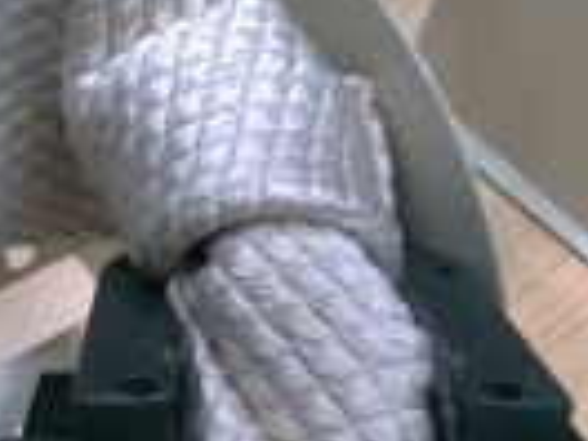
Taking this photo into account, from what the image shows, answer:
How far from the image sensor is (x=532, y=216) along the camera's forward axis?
10.83 inches

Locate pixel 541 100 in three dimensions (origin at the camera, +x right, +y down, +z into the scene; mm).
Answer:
(58, -28, 240)

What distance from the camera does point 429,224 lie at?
11.0 centimetres

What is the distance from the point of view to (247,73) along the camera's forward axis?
0.313ft

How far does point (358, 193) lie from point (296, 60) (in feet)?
0.050

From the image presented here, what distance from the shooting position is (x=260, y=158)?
0.300 feet

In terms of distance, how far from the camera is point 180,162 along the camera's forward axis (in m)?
0.092

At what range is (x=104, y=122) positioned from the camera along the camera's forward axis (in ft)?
0.319

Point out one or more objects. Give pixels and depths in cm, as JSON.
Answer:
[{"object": "knotted cream necktie", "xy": [131, 113], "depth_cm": 9.5}]

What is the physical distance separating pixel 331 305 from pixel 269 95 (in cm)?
2.2

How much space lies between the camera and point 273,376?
0.274 feet

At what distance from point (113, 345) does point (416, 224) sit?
43 millimetres

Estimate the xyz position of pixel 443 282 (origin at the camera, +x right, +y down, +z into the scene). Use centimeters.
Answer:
(1.5, 0.6, 9.9)

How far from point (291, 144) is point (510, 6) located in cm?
15.2

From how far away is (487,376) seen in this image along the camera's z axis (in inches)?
3.21
